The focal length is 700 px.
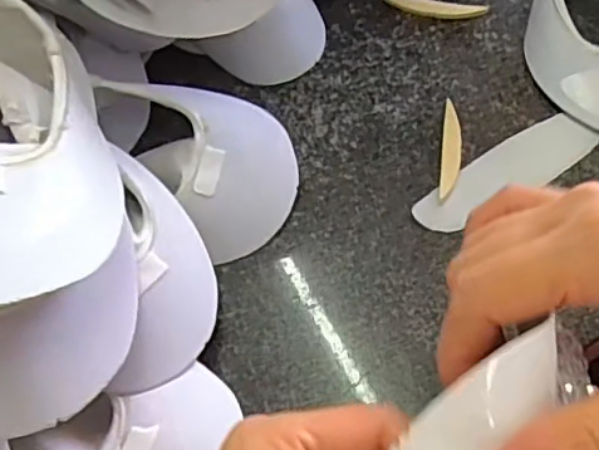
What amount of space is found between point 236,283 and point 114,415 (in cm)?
10.0

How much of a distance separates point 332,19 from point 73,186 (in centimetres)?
26.2

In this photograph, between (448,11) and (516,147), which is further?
(448,11)

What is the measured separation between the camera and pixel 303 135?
0.44 metres

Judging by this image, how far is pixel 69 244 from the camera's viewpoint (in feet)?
0.88

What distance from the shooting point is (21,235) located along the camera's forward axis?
260 millimetres

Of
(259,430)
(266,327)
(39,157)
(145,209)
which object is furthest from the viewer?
(266,327)

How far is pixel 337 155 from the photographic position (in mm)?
432

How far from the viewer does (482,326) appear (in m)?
0.20

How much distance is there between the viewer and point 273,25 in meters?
0.48

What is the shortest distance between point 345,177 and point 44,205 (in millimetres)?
197

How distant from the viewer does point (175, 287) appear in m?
0.36

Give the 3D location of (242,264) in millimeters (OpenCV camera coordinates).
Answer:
(-31, 22, 403)

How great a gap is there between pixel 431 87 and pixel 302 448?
0.30 metres

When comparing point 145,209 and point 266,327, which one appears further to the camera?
point 266,327

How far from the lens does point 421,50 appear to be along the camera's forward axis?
46.4 cm

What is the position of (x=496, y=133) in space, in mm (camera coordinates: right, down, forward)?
(124, -57, 427)

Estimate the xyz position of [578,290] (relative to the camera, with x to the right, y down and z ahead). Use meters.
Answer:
(0.077, 0.018, 0.188)

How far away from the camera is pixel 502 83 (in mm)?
445

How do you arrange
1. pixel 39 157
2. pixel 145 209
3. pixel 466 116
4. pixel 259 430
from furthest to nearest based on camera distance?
1. pixel 466 116
2. pixel 145 209
3. pixel 39 157
4. pixel 259 430

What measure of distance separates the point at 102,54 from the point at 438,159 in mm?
220

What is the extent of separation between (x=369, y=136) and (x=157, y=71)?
147 millimetres

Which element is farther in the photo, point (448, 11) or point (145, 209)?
point (448, 11)
